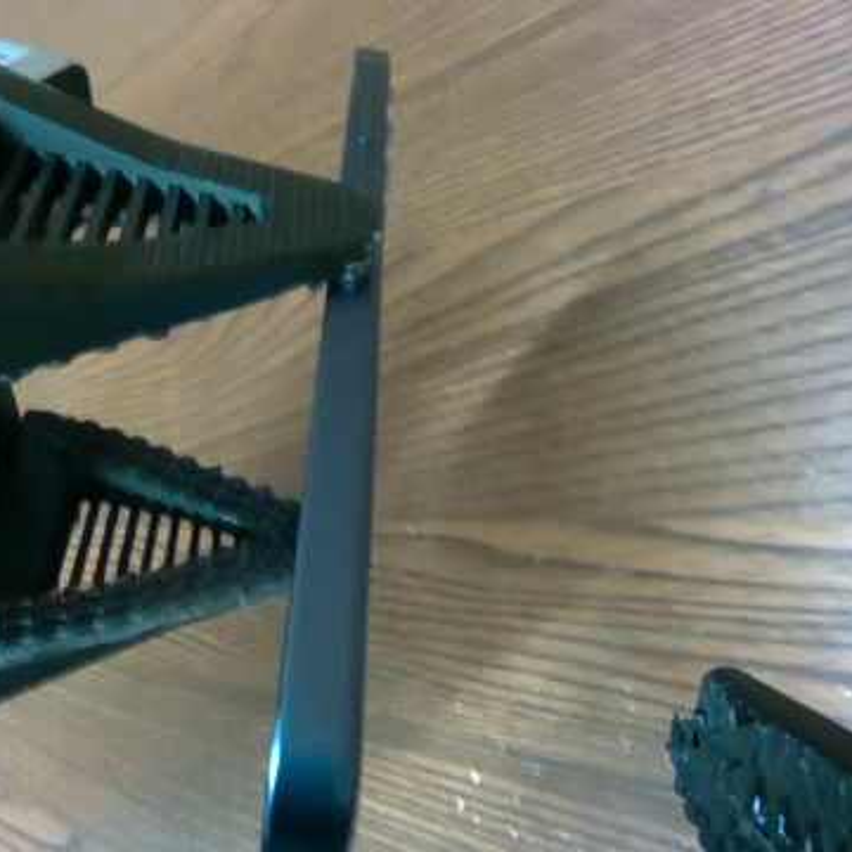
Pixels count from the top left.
gap between jaw tips and the dark bar near 318,732? Roughly is fine.
25mm
